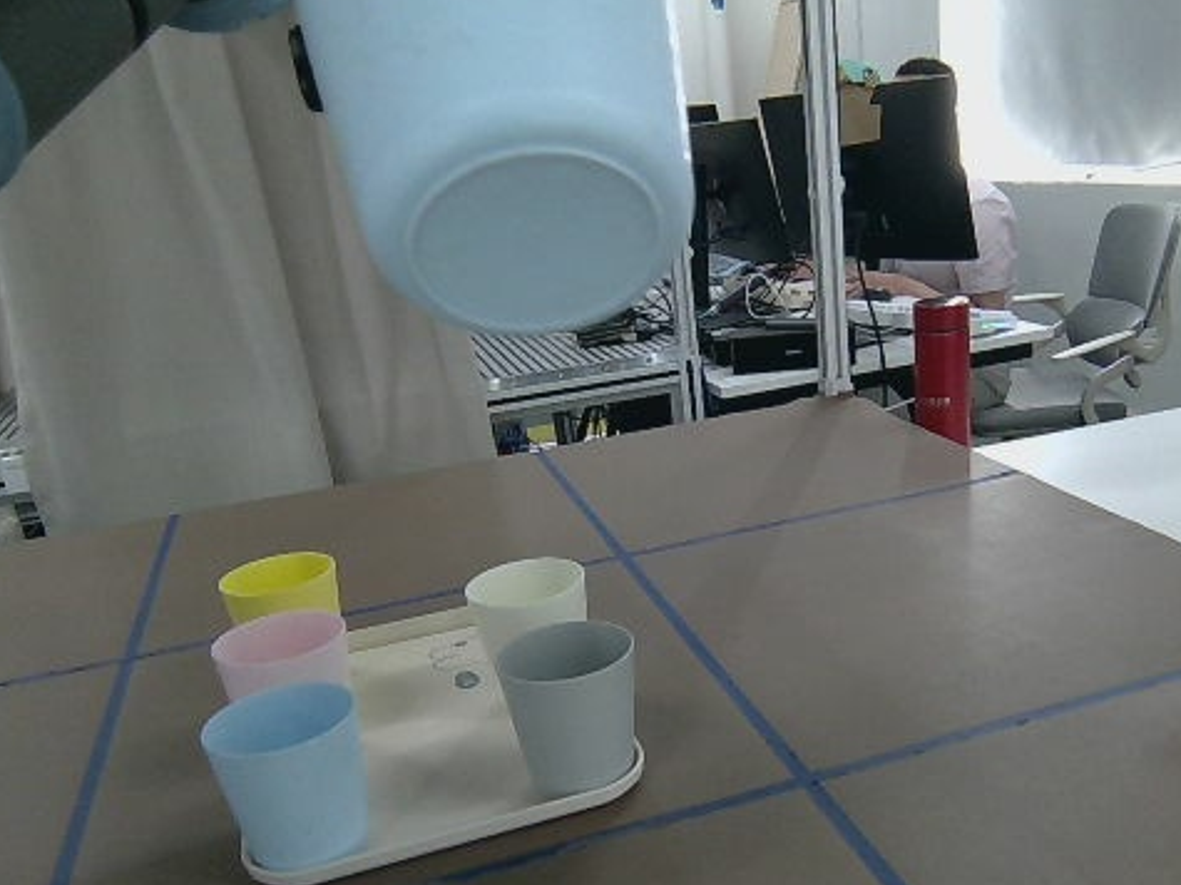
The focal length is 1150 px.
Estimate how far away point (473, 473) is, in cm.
128.4
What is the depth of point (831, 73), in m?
1.301
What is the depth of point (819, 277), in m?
1.392
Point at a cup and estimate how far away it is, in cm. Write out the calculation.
Pixel: (269, 739)
Edges: (270, 688), (307, 866)
Size in pixels = √((307 − 270)² + (866 − 688)²) = 182 px
Real size ≈ 9.7 cm
Depth = focal length × real size / size in pixels = 1150 × 9.7 / 182 = 61.3 cm
